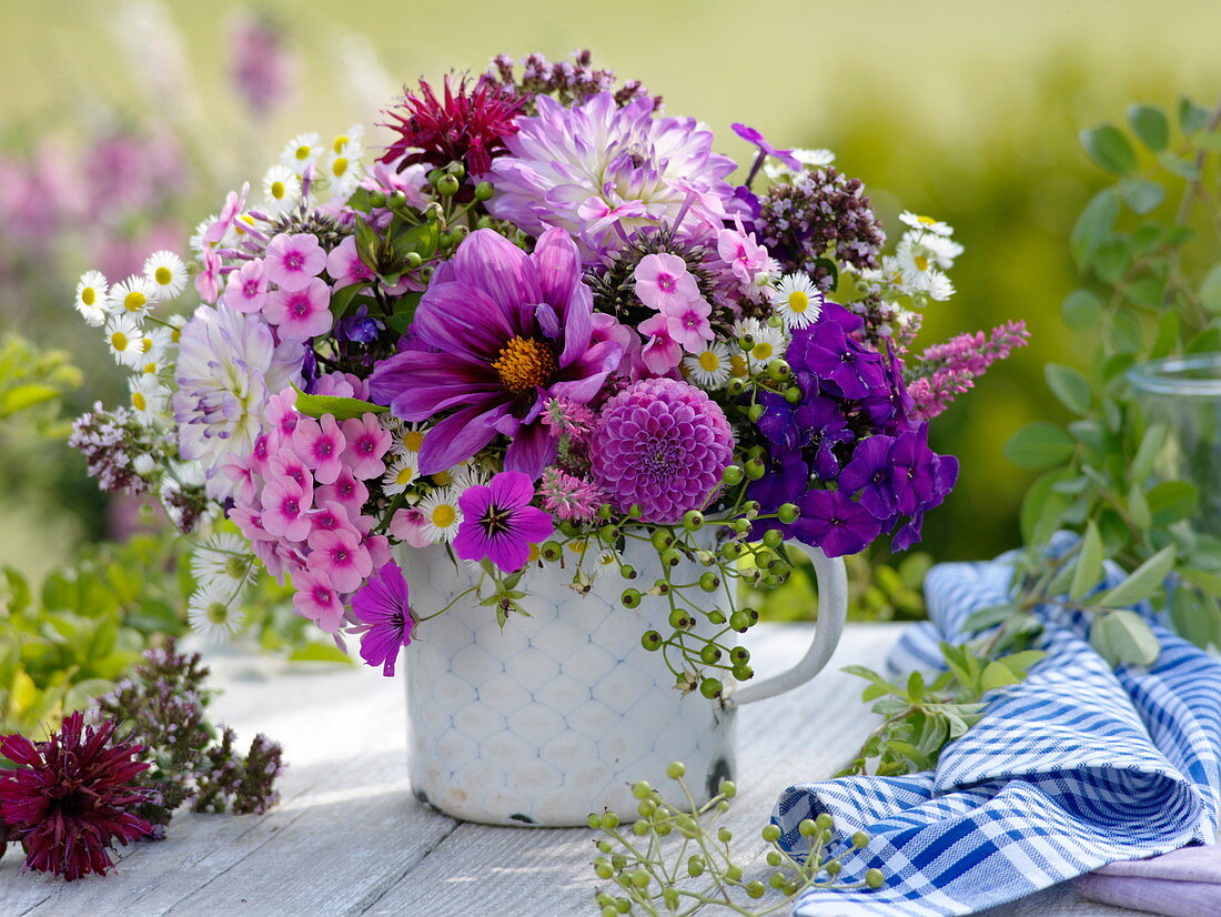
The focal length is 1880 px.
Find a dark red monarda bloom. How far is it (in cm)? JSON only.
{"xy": [453, 124], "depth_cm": 71.7}
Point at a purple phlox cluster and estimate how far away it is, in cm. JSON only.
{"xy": [313, 501], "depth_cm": 69.8}
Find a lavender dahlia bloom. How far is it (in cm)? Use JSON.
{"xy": [498, 352], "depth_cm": 69.1}
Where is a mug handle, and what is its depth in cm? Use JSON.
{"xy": [821, 632], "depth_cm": 74.1}
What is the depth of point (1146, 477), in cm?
93.0
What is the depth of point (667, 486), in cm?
66.6
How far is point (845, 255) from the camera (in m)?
0.736
